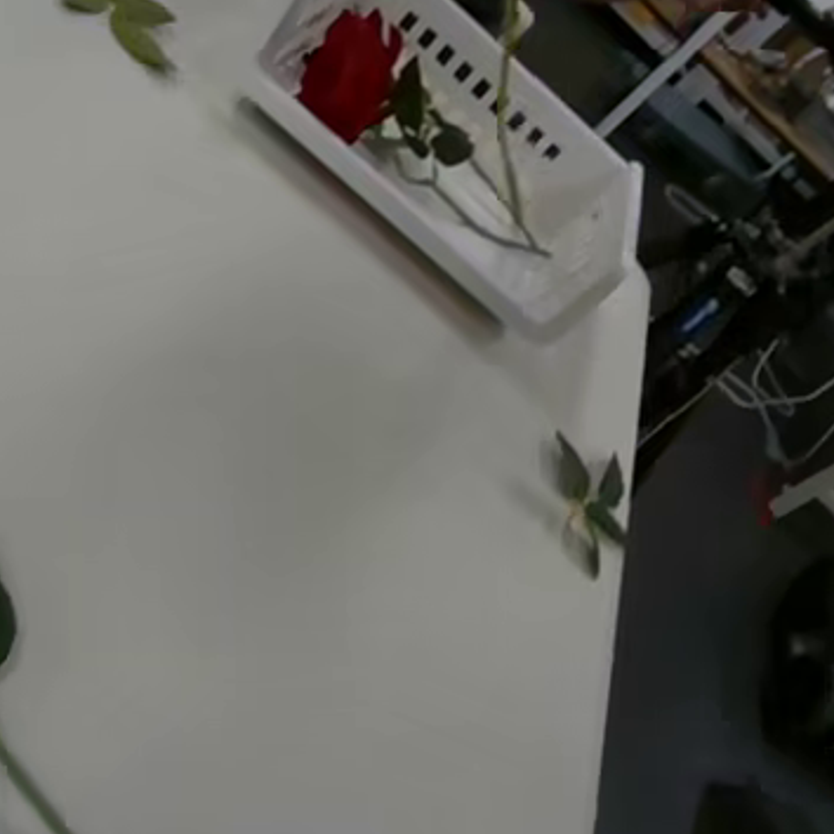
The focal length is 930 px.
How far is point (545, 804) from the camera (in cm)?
51.3
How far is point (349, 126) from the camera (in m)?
0.76
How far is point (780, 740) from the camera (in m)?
2.11
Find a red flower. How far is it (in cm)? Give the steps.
Location: (347, 81)
Opposite edges: (310, 60), (388, 86)
Size in the image = √((388 - 310)² + (86 - 60)²) = 82 px
Physical size ≈ 7.0 cm
Distance from the camera = focal length × physical size / size in the image = 930 × 7.0 / 82 = 79.4 cm
